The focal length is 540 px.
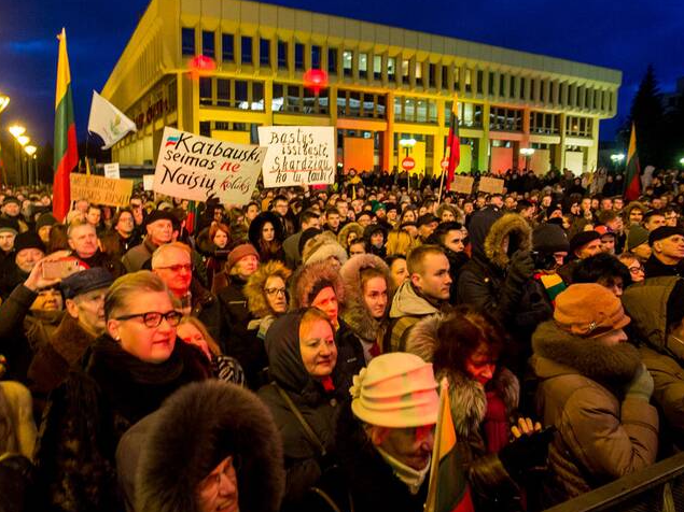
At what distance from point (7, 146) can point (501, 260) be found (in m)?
67.4

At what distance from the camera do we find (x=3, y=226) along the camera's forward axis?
7.90 m

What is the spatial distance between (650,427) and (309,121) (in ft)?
154

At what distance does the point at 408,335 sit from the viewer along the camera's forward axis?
2.95m

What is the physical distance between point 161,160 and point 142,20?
2032 inches

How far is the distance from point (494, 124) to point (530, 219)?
49.7 m

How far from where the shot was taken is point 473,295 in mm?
4711

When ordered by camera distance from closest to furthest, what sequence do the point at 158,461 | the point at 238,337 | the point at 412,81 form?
the point at 158,461 < the point at 238,337 < the point at 412,81

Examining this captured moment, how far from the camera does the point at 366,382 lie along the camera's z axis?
2048 millimetres

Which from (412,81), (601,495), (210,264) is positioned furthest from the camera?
(412,81)

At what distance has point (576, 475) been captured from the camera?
2.44m

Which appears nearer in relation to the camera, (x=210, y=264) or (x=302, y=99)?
(x=210, y=264)

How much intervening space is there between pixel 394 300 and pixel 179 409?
275 centimetres

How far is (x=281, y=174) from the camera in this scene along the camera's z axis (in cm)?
984

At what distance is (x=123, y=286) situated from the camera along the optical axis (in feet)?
7.83

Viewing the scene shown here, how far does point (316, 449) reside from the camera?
2.51 m

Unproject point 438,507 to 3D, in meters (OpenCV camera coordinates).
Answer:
(0.27, 0.69, 1.51)

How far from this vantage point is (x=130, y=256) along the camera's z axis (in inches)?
241

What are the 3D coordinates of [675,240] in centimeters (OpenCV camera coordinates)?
(306, -15, 491)

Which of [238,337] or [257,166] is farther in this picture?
[257,166]

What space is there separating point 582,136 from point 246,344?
7096cm

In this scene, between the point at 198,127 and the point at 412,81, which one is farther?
the point at 412,81

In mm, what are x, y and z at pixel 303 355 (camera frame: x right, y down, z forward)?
(-190, 491, 2698)
